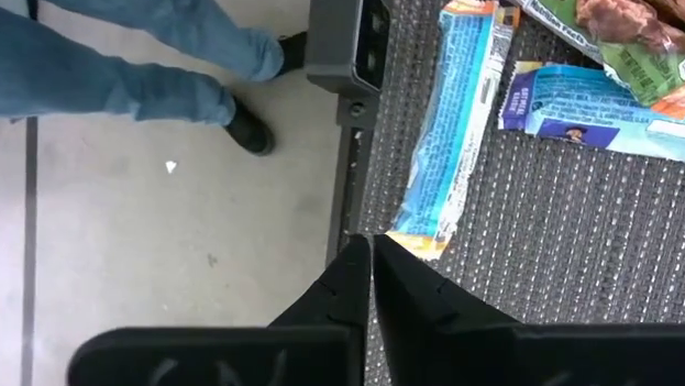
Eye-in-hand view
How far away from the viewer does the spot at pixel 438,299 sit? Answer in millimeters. 67 mm.
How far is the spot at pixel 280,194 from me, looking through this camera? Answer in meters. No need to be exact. 1.12 m.
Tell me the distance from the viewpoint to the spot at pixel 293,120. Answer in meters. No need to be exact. 1.09 m.
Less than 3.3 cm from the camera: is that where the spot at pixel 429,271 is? No.
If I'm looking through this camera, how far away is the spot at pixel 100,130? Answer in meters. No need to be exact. 1.36 m.
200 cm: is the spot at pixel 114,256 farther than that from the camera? No.
